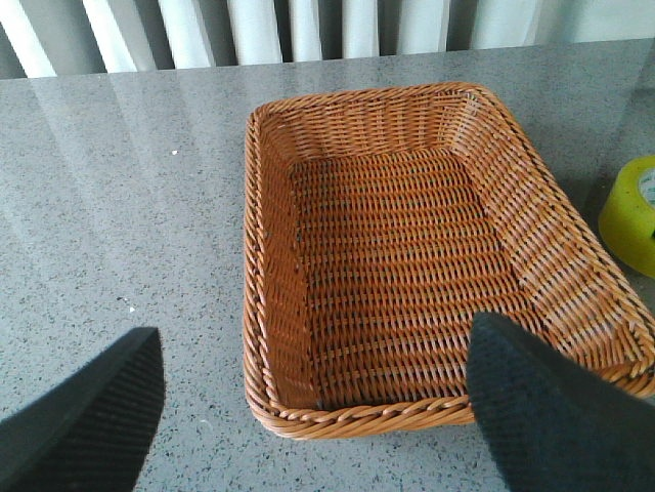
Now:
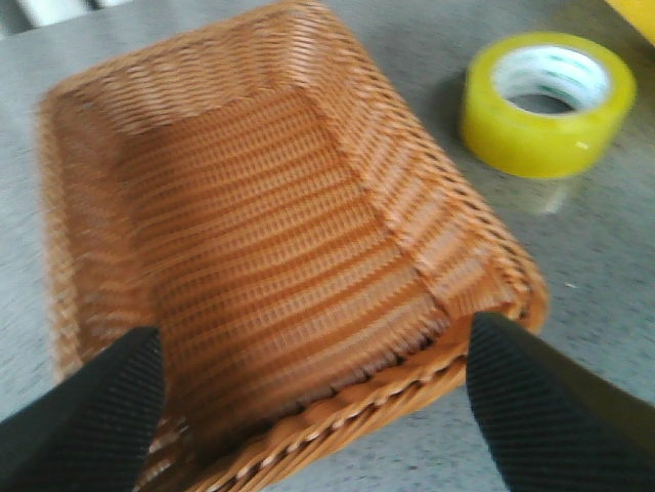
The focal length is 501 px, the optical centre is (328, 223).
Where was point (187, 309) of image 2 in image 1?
[331, 298]
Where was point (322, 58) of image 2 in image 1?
[481, 134]
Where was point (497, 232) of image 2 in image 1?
[635, 301]
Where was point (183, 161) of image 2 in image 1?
[345, 187]
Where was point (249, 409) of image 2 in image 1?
[371, 390]
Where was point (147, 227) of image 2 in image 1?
[308, 228]
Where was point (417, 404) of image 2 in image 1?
hidden
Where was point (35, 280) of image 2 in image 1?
[208, 245]
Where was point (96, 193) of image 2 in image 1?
[277, 191]
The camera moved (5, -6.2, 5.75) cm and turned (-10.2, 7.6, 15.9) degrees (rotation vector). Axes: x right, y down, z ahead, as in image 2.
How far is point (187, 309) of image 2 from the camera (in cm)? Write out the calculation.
In image 1: (331, 298)
Lens distortion: small
With the camera's turn undone = (331, 298) rotated by (10.2, -7.6, -15.9) degrees = (273, 215)
Disparity in y = 215 − 309 = -94 px
Pixels from centre = 215 − 223 = -8 px
Depth = (focal length × move down − pixels from centre × move ahead) ÷ disparity = (501 × (-6.2) − (-8) × 5.75) ÷ (-94) = (-3106.2 − (-46)) ÷ (-94) = -3060.2 ÷ (-94) = 32.6 cm
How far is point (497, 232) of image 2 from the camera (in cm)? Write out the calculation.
In image 1: (635, 301)
Lens distortion: small
With the camera's turn undone = (635, 301) rotated by (10.2, -7.6, -15.9) degrees = (548, 138)
Disparity in y = 138 − 232 = -94 px
Pixels from centre = 138 − 223 = -85 px
Depth = (focal length × move down − pixels from centre × move ahead) ÷ disparity = (501 × (-6.2) − (-85) × 5.75) ÷ (-94) = (-3106.2 − (-488.75)) ÷ (-94) = -2617.45 ÷ (-94) = 27.8 cm
